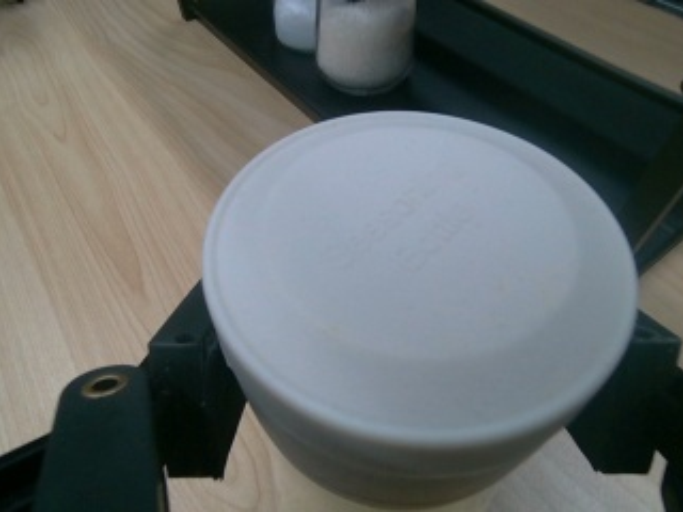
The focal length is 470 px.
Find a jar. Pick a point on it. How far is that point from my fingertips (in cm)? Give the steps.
Where the fingertips would meet: pixel (383, 283), depth ≈ 11.2 cm
Jar: pixel (419, 289), depth ≈ 6.6 cm
Ahead = object depth - fingertip depth = 6.6 - 11.2 = -4.6 cm
Right of the fingertips ≈ 0.2 cm
Down from the fingertips ≈ -0.2 cm
Distance = sqrt(ahead^2 + right^2 + down^2) = sqrt((-4.6)^2 + 0.2^2 + (-0.2)^2) = 4.6 cm
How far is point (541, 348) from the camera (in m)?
0.06
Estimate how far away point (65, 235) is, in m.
0.25
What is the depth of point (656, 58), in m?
0.36
